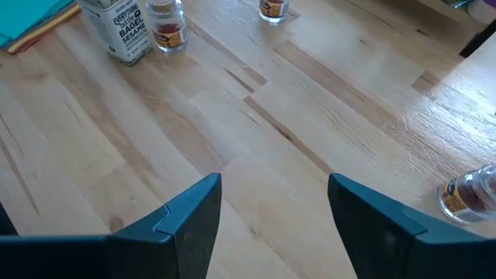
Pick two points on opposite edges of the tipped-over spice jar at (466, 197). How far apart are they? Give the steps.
Physical size ≈ 4.7 cm
Edges: (466, 173), (466, 223)
Size in pixels = 223 - 173 = 50 px
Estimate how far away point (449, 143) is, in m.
0.276
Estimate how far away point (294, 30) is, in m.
0.350
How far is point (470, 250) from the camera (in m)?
0.044
